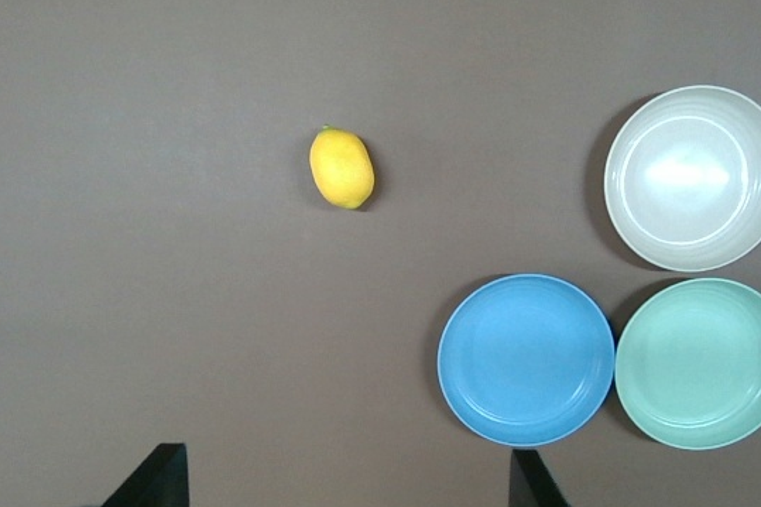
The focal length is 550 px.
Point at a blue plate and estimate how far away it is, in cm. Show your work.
Pixel: (525, 365)
Edges: (438, 360), (613, 360)
Apparent size = 613 - 438 = 175 px
Actual size ~ 19.7 cm
Distance from the camera = focal length * actual size / apparent size = 550 * 19.7 / 175 = 61.9 cm
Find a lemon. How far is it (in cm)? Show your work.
Pixel: (340, 163)
Edges: (328, 126), (355, 208)
Apparent size = sqrt((355 - 328)**2 + (208 - 126)**2) = 86 px
Actual size ~ 8.7 cm
Distance from the camera = focal length * actual size / apparent size = 550 * 8.7 / 86 = 55.6 cm
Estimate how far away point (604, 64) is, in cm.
59.4
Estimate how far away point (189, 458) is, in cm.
65.5
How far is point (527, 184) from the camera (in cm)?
61.1
